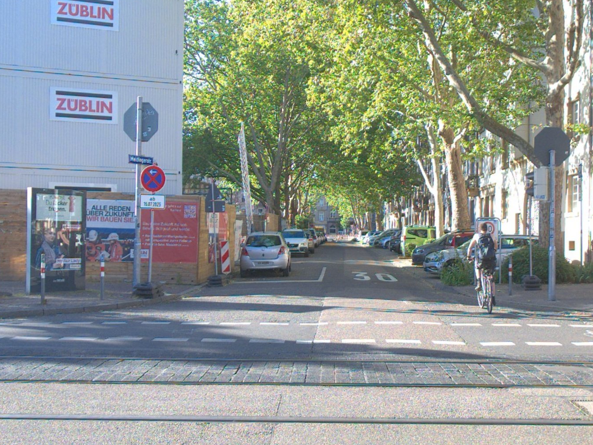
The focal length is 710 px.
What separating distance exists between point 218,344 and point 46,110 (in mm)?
14672

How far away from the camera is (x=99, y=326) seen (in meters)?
12.4

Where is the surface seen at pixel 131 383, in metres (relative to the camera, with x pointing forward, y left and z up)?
(7.79, 1.76, -1.65)

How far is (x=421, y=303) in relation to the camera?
16.0m

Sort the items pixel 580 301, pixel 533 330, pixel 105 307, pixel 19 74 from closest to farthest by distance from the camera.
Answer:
pixel 533 330 < pixel 105 307 < pixel 580 301 < pixel 19 74

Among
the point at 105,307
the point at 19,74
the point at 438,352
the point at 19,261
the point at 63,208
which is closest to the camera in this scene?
the point at 438,352

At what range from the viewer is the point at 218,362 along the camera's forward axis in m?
8.98

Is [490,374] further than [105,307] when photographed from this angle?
No

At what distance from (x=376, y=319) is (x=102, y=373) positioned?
598 centimetres

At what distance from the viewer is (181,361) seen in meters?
9.11

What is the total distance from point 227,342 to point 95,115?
14290 mm

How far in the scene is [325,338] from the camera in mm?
10871

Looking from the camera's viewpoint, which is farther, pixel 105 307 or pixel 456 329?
pixel 105 307

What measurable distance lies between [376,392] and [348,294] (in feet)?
35.5

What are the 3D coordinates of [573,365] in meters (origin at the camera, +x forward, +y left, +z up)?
(8.62, -3.42, -1.69)

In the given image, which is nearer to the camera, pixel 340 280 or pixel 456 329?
pixel 456 329

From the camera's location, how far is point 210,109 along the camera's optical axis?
193ft

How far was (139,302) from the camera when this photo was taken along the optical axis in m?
15.9

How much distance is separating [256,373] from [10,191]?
16.2 metres

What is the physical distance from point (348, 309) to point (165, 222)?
8444mm

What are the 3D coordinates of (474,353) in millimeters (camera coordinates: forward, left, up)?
(9731, -2454, -1725)

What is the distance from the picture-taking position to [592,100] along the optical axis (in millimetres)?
28895

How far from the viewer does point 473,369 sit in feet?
28.0
